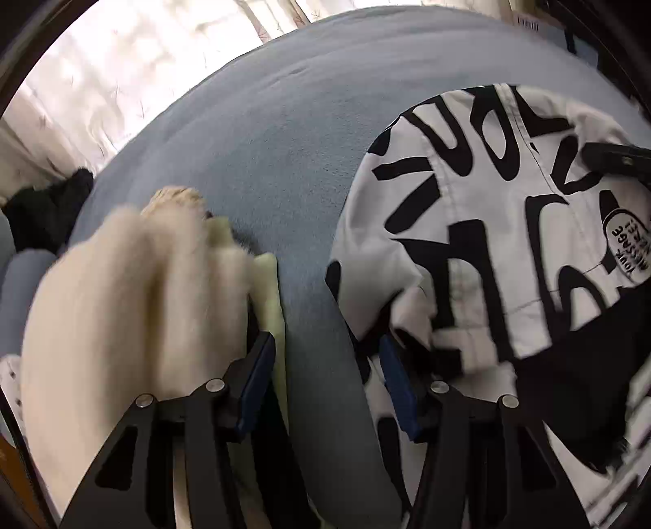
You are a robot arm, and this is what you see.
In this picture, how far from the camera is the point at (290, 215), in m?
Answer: 0.160m
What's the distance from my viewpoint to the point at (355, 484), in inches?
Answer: 3.5in
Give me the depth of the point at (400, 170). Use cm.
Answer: 13.3cm
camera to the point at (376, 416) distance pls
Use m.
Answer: 0.101m
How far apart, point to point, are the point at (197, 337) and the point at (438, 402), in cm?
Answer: 8.9cm
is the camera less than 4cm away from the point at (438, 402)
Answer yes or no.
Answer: no
